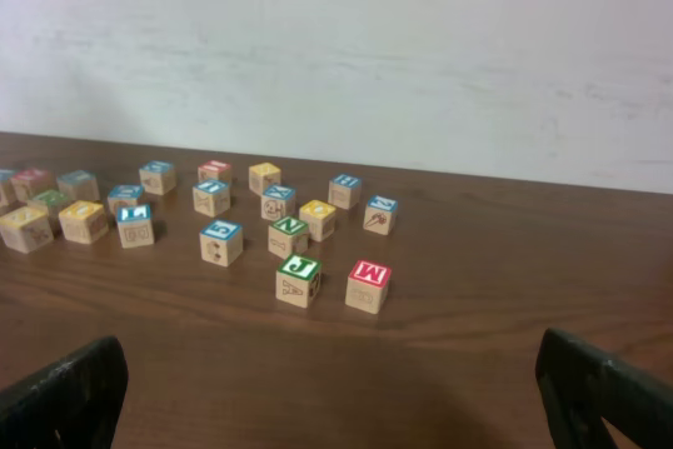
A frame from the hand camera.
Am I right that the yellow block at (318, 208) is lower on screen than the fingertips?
No.
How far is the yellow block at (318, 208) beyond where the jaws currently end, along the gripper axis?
33.0 centimetres.
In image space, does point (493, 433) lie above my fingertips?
No.
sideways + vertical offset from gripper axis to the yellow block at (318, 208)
Left 0.8 centimetres; down 9.5 centimetres.
